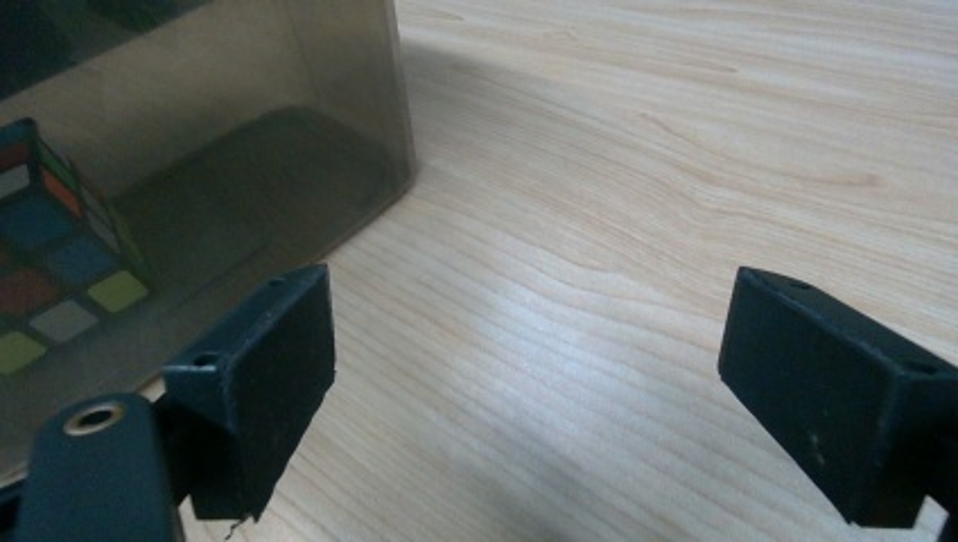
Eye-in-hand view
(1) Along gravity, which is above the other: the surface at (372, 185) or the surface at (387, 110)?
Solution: surface at (387, 110)
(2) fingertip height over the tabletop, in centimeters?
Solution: 5.0
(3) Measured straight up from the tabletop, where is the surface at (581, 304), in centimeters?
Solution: 0.0
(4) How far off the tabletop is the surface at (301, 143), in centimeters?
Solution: 4.9
